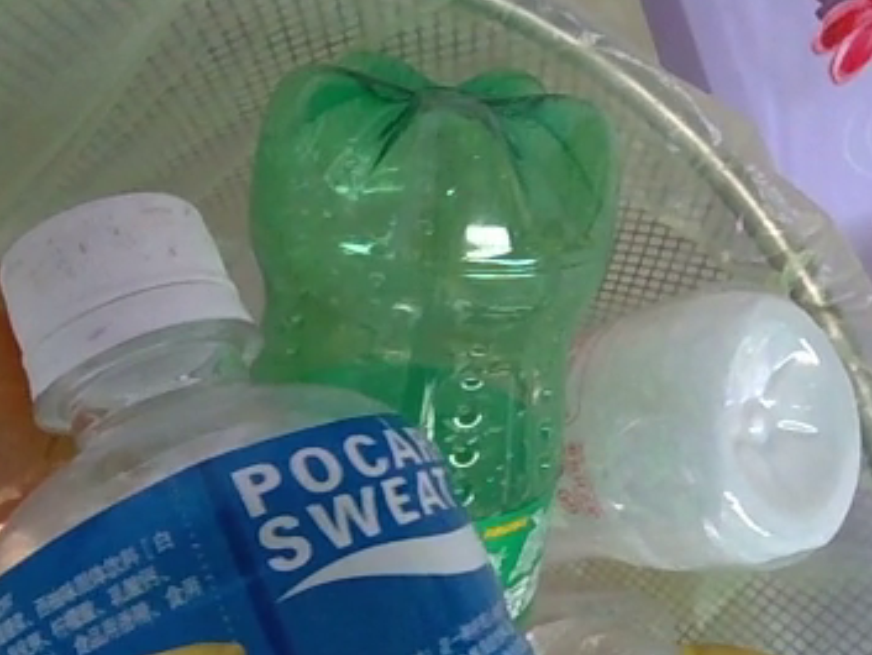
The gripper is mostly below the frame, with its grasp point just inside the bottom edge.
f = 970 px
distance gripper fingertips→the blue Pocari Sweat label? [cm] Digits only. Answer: 2.1
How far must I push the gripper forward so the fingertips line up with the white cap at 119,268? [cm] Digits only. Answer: 4.4
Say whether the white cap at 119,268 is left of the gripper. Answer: Yes.
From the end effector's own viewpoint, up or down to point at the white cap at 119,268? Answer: up
